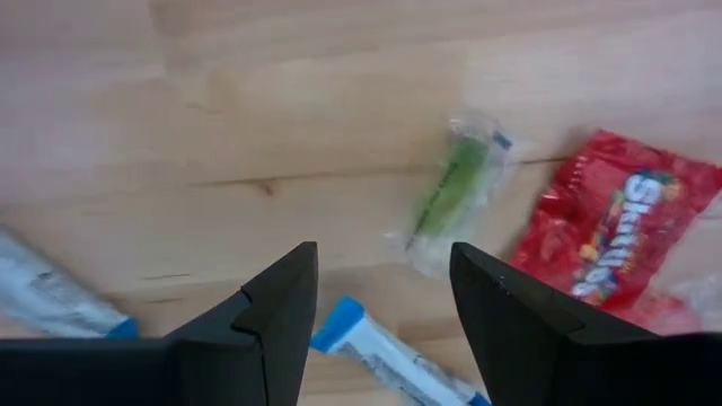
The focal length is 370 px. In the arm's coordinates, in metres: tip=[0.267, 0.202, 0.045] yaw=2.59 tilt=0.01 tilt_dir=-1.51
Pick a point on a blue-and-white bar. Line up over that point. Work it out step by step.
Blue-and-white bar: at (378, 352)
Where the gripper would land: (385, 204)
Error right in the image ~ -0.002 m
Error up in the image ~ -0.062 m
Image right, in the arm's axes = (cos(yaw), sin(yaw)) = (cos(2.59), sin(2.59)) = (-0.852, 0.524)
Image up, in the arm's axes = (-sin(yaw), cos(yaw)) = (-0.524, -0.852)
Move = error right * image right + error up * image up = -0.002 * (-0.852, 0.524) + (-0.062) * (-0.524, -0.852) = (0.034, 0.052) m
Target = tip + move = (0.267, 0.202) + (0.034, 0.052) = (0.301, 0.254) m
Distance to move = sqrt(0.034**2 + 0.052**2) = 0.062 m
Lined up before the move (within 0.02 m)? 0.062 >= 0.02, so no
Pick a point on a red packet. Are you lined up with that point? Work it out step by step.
Red packet: at (615, 226)
Where the gripper would land: (385, 204)
Error right in the image ~ 0.093 m
Error up in the image ~ -0.005 m
Image right, in the arm's axes = (cos(yaw), sin(yaw)) = (cos(2.59), sin(2.59)) = (-0.852, 0.524)
Image up, in the arm's axes = (-sin(yaw), cos(yaw)) = (-0.524, -0.852)
Move = error right * image right + error up * image up = 0.093 * (-0.852, 0.524) + (-0.005) * (-0.524, -0.852) = (-0.077, 0.053) m
Target = tip + move = (0.267, 0.202) + (-0.077, 0.053) = (0.190, 0.255) m
Distance to move = sqrt((-0.077)**2 + 0.053**2) = 0.093 m
Lined up (within 0.02 m)? 0.093 >= 0.02, so no
